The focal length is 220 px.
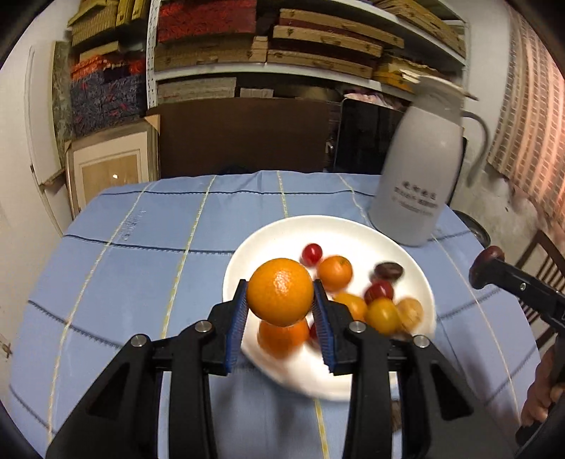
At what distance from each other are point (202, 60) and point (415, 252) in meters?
1.069

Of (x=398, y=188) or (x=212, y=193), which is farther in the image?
(x=212, y=193)

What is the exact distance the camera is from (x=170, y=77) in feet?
2.399

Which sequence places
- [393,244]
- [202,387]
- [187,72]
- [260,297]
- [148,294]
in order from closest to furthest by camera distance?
[202,387] → [260,297] → [148,294] → [393,244] → [187,72]

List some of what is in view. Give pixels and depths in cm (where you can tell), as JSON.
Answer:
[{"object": "tall white thermos jug", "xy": [420, 166], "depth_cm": 27.5}, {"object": "chair", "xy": [549, 248]}, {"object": "blue checked cloth", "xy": [141, 247], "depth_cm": 29.9}, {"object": "dark brown fruit", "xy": [388, 271], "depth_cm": 24.9}, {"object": "white plate", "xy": [268, 240], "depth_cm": 29.6}]

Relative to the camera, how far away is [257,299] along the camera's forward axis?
10.0 centimetres

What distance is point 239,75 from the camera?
0.836m

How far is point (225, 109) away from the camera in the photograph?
2.855ft

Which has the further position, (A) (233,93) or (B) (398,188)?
(A) (233,93)

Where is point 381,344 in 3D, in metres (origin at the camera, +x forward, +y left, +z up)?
(0.066, -0.037, -0.041)

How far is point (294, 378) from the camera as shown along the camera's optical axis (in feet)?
0.523

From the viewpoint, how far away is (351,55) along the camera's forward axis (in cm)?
78.2

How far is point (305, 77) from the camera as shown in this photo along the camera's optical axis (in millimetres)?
894

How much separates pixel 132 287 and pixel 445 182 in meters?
0.497

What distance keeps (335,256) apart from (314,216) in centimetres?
9.3

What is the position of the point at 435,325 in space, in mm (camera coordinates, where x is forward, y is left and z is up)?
(221, -215, -128)

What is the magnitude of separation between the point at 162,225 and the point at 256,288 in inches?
12.30

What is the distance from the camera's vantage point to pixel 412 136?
10.61 inches
